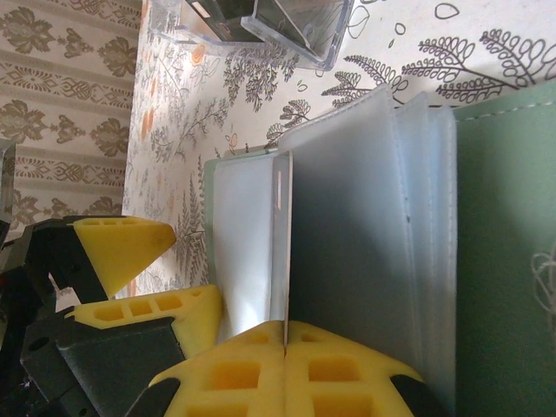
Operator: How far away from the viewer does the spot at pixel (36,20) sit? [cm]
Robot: Its depth is about 52.9 cm.
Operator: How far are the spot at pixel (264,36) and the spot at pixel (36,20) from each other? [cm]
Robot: 61.7 cm
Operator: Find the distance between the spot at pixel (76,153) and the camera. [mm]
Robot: It's roughly 580 mm from the lens.
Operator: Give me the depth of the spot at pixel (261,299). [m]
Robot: Around 0.135 m.
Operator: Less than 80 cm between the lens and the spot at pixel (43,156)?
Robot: Yes
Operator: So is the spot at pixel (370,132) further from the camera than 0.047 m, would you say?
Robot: Yes
